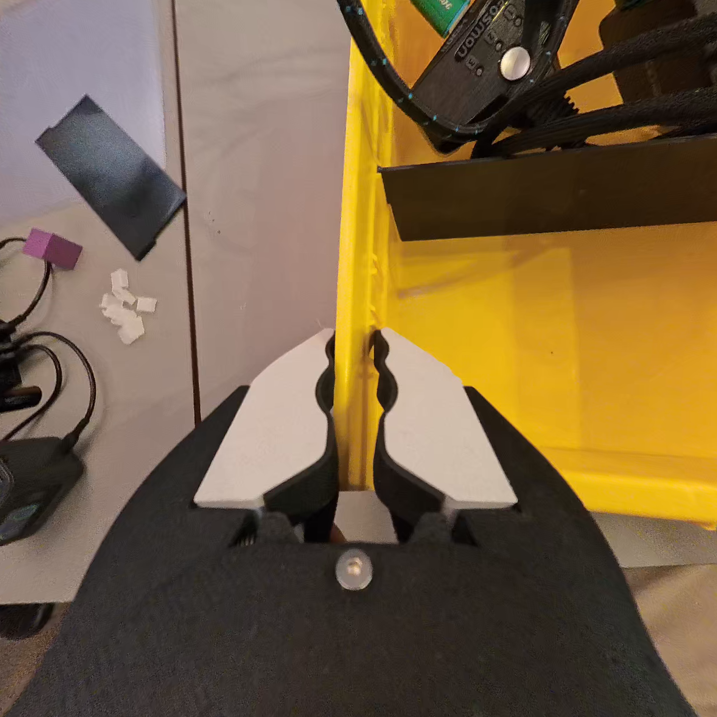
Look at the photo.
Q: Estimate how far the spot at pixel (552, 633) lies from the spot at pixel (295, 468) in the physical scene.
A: 0.050 m
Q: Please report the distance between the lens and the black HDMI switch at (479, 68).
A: 0.132 m
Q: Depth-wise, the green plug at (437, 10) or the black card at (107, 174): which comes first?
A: the green plug
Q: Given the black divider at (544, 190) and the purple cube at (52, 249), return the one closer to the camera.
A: the black divider
